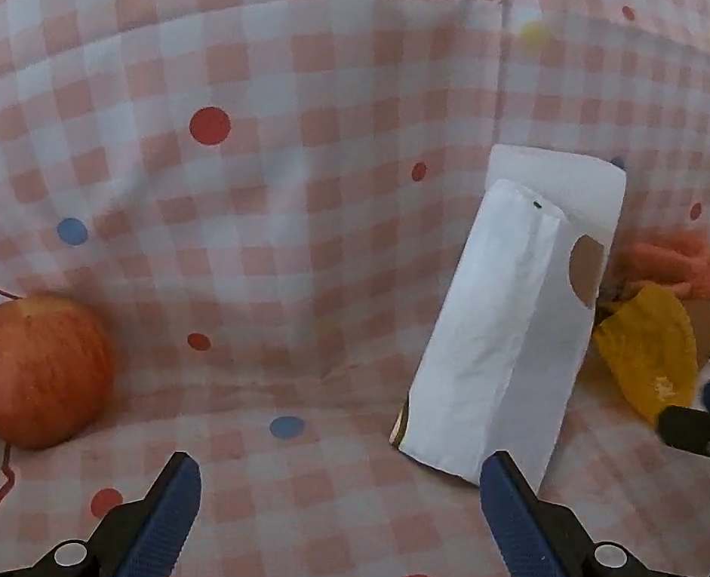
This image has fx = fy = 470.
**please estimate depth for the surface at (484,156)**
About 0.215 meters

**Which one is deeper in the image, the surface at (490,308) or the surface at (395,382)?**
The surface at (395,382)

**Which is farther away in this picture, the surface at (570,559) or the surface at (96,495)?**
The surface at (96,495)

